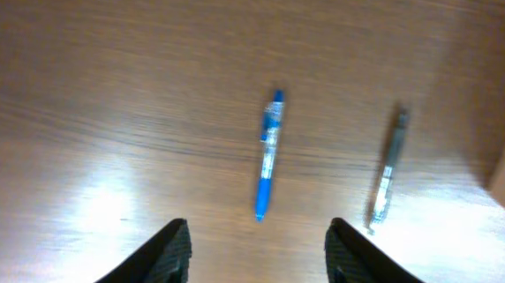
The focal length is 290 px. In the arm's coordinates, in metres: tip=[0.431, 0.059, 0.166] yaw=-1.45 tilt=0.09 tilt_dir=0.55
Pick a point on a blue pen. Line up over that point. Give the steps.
Blue pen: pixel (275, 108)
Where the gripper would land: (269, 97)
Gap right in the picture ≈ 0.006 m
Gap up in the picture ≈ -0.010 m
Picture right, in the arm's axes = (cos(yaw), sin(yaw)) = (cos(-1.45), sin(-1.45)) = (0.121, -0.993)
Picture up, in the arm's axes = (-sin(yaw), cos(yaw)) = (0.993, 0.121)
Move = gap right · picture right + gap up · picture up = 0.006 · (0.121, -0.993) + (-0.010) · (0.993, 0.121) = (-0.009, -0.007) m
Target = tip + move = (0.431, 0.059) + (-0.009, -0.007) = (0.422, 0.052) m
Length of the move = √((-0.009)² + (-0.007)²) = 0.011 m
Already lined up (within 0.02 m)? 0.011 < 0.02, so yes
